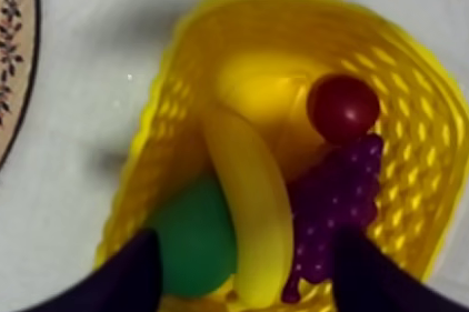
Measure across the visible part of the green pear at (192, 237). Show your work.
Real size ≈ 6.7 cm
Opposite edges: (182, 190), (205, 295)
Size in the image = √((205 - 182)² + (295 - 190)²) = 107 px
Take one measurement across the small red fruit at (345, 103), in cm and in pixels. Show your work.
Real size ≈ 4.4 cm
Opposite edges: (318, 131), (365, 83)
Size in the image = √((365 - 318)² + (131 - 83)²) = 67 px
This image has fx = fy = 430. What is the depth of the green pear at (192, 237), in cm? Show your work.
Depth = focal length · real size / size in the image = 430 · 6.7 / 107 = 26.9 cm
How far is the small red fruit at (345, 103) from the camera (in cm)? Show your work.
Depth = focal length · real size / size in the image = 430 · 4.4 / 67 = 28.2 cm
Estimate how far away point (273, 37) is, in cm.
26.4
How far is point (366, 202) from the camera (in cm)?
26.5
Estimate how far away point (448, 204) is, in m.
0.233
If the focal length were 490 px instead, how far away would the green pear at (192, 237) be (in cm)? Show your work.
Depth = focal length · real size / size in the image = 490 · 6.7 / 107 = 30.7 cm
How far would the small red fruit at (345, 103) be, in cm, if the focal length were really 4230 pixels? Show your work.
Depth = focal length · real size / size in the image = 4230 · 4.4 / 67 = 277.8 cm
